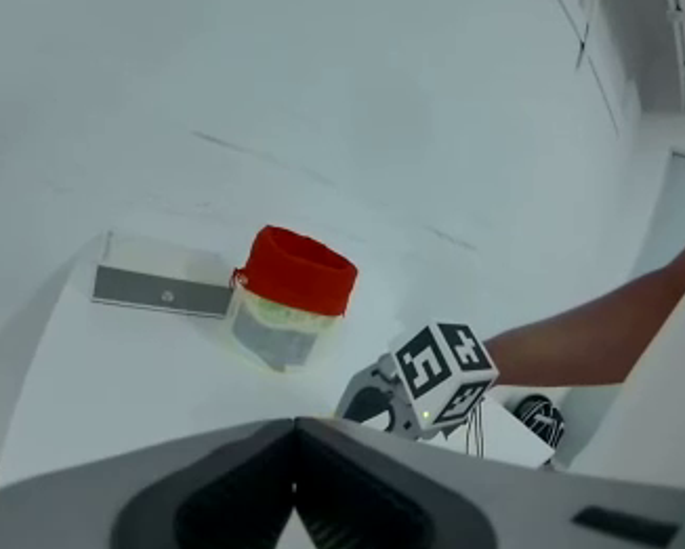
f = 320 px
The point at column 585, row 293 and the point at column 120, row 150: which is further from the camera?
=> point at column 585, row 293
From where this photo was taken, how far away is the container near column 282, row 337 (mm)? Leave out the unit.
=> 460
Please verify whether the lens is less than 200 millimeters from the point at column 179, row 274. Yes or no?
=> no
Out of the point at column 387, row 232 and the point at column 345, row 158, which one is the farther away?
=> point at column 387, row 232
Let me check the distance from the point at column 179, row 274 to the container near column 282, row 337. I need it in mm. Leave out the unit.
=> 207
